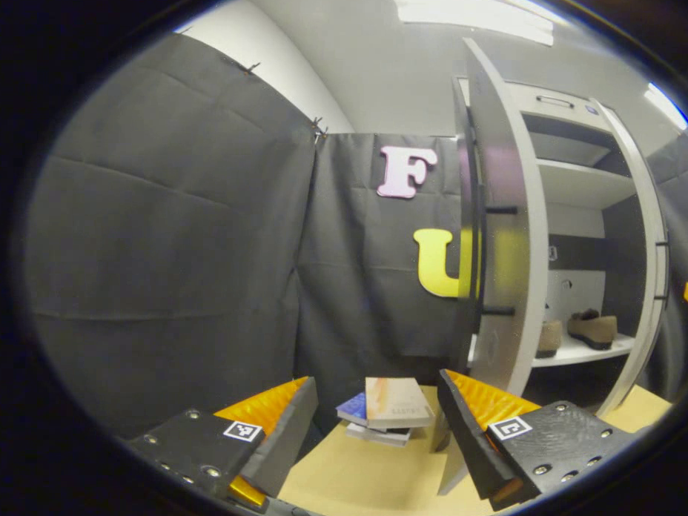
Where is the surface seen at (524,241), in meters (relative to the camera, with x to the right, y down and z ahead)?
(0.150, -0.016, 0.156)

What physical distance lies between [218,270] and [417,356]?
87.5 cm

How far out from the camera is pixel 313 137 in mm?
1200

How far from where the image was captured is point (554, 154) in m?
0.436

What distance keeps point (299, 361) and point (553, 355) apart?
1021 millimetres

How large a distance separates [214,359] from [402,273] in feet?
2.678

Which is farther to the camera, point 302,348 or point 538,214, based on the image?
point 302,348

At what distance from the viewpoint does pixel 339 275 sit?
1.024 m

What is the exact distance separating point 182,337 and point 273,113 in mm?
1096

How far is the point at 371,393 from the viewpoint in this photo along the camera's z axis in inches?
26.42

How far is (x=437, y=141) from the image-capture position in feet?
3.528

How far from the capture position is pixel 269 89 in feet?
2.721

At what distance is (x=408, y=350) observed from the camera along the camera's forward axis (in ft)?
3.027

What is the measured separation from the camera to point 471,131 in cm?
39.2

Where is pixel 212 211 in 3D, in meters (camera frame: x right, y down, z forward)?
(-0.439, -0.172, 0.687)

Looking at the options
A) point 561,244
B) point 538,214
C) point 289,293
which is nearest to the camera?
point 538,214

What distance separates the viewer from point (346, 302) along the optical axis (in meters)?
1.000

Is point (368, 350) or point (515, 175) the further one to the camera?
point (368, 350)

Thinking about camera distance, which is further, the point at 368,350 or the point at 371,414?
the point at 368,350

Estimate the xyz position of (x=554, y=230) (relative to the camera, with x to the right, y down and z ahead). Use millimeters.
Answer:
(646, -101, 517)

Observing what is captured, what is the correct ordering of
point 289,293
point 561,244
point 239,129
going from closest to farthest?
1. point 561,244
2. point 239,129
3. point 289,293

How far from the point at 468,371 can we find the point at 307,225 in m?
0.949

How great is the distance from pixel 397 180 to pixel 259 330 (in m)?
0.982
